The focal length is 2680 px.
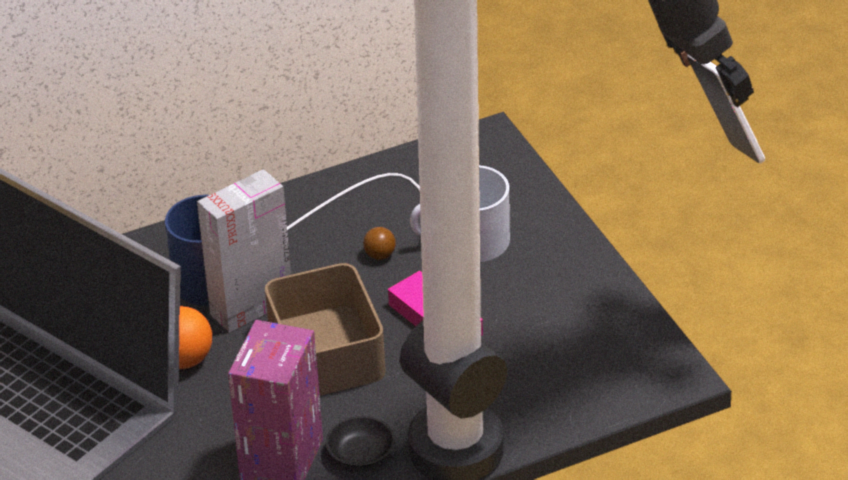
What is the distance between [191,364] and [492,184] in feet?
1.464

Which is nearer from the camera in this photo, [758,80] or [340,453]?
[340,453]

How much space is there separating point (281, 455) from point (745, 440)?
135.4 cm

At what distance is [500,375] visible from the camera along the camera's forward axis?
9.599 ft

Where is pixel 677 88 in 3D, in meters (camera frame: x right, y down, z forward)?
(0.455, -0.272, 4.808)

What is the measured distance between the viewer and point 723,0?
500.6 cm

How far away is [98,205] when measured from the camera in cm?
359.1

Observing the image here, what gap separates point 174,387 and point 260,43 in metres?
0.656

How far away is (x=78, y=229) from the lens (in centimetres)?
304.6

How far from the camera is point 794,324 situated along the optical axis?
4328 millimetres

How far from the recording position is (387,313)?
3204mm

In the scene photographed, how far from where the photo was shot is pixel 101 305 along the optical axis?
3.077 meters

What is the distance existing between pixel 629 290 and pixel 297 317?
0.400 metres

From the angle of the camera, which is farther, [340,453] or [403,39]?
[403,39]

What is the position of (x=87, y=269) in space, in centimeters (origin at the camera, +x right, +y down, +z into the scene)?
(-38.5, 3.4, 306.6)

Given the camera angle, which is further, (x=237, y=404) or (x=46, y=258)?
(x=46, y=258)

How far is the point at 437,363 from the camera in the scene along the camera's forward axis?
290.0 cm

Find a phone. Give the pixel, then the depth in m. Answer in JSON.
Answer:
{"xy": [727, 111], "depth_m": 2.994}

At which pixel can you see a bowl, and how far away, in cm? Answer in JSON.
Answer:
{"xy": [360, 441], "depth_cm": 303.7}
